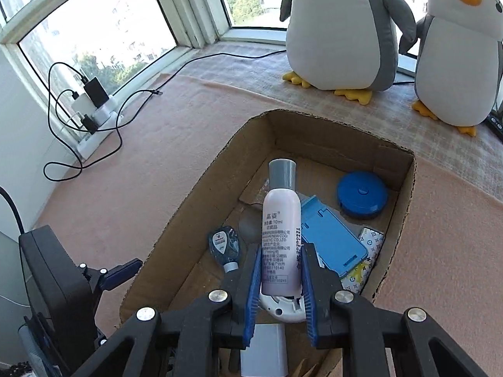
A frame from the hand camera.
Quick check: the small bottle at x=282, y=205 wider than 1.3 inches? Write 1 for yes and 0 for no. 0
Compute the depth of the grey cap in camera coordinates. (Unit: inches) 5.1
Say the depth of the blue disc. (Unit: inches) 8.6
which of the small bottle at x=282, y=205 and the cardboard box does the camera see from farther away cardboard box
